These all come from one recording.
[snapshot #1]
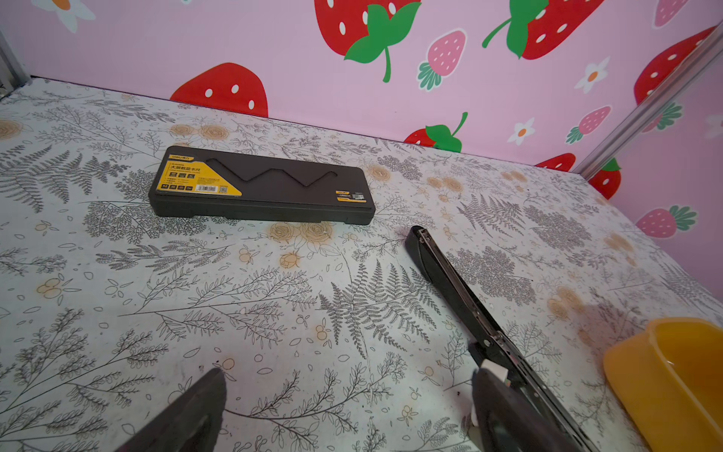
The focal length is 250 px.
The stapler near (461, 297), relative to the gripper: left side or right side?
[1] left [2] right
2
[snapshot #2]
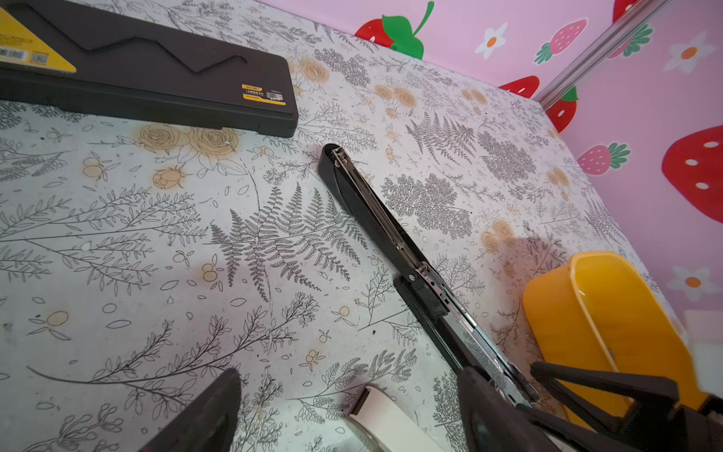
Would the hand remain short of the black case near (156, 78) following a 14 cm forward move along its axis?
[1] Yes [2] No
1
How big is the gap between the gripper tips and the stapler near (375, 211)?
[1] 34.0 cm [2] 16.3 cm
2
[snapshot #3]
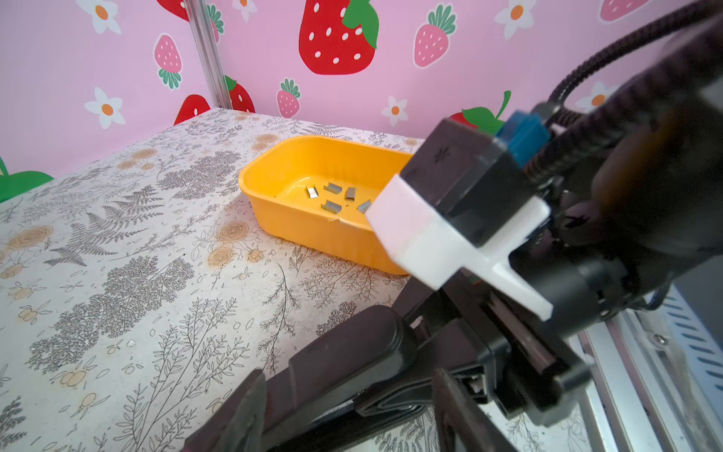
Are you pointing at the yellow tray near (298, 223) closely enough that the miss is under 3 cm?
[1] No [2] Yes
1
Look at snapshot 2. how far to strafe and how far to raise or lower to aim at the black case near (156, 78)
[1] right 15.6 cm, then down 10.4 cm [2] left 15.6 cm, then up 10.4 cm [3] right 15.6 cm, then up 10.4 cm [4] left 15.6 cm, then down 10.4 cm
2
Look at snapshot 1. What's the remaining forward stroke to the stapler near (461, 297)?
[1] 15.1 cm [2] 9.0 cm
1
